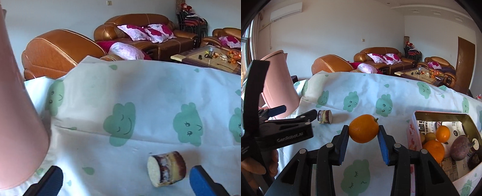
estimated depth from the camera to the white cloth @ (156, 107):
21.5 centimetres.
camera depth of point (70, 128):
21.1 centimetres.
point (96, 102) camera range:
22.6 centimetres.
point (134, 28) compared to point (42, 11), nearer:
Point (42, 11).
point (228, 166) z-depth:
14.7 centimetres.
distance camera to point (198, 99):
21.5 centimetres.
